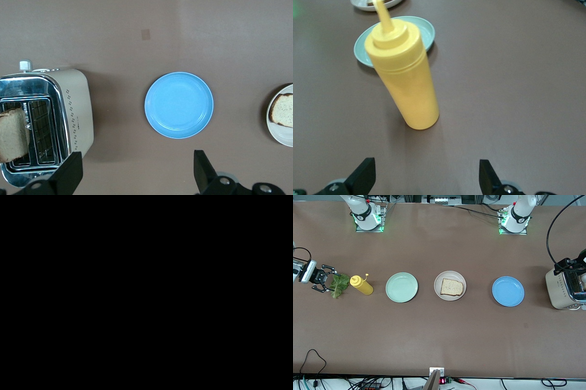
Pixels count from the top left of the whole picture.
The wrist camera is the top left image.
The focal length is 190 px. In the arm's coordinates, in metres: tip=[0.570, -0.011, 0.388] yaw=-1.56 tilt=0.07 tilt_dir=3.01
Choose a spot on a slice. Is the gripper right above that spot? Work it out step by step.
Slice: pixel (11, 134)
Where the gripper would land: (149, 84)
Error right in the picture ~ -0.272 m
Error up in the picture ~ -0.068 m
Picture right, in the arm's axes = (cos(yaw), sin(yaw)) = (cos(-1.56), sin(-1.56)) = (0.011, -1.000)
Picture up, in the arm's axes = (-sin(yaw), cos(yaw)) = (1.000, 0.011)
Move = error right * picture right + error up * picture up = -0.272 * (0.011, -1.000) + (-0.068) * (1.000, 0.011) = (-0.071, 0.271) m
Target = tip + move = (0.570, -0.011) + (-0.071, 0.271) = (0.499, 0.260) m
Length of the move = sqrt((-0.071)**2 + 0.271**2) = 0.280 m
Lined up (within 0.02 m)? 0.280 >= 0.02, so no
